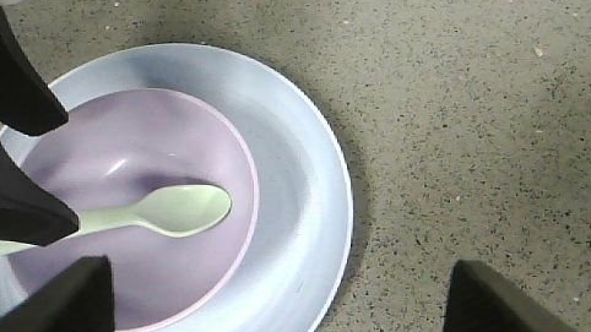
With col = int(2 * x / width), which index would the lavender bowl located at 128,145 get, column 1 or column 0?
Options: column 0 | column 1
column 0
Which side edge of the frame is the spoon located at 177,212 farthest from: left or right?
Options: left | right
right
